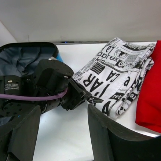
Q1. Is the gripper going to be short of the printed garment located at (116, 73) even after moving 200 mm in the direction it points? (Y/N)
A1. Y

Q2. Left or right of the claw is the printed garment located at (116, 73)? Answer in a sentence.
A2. That's right.

